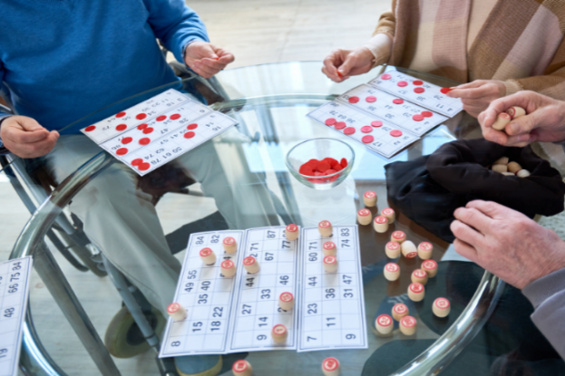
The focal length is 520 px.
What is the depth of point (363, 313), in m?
0.56
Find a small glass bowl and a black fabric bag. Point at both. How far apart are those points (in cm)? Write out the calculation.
Small glass bowl: pixel (319, 154), depth ~ 78.6 cm
Black fabric bag: pixel (471, 182), depth ~ 65.5 cm
Offset in the image plane ~ 19.4 cm
Depth offset = 78.6 - 65.5 = 13.1 cm
Straight-line distance = sqrt(offset in the image plane**2 + depth offset**2) = sqrt(19.4**2 + 13.1**2) = 23.4 cm
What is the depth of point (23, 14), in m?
0.85
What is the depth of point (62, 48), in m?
0.89
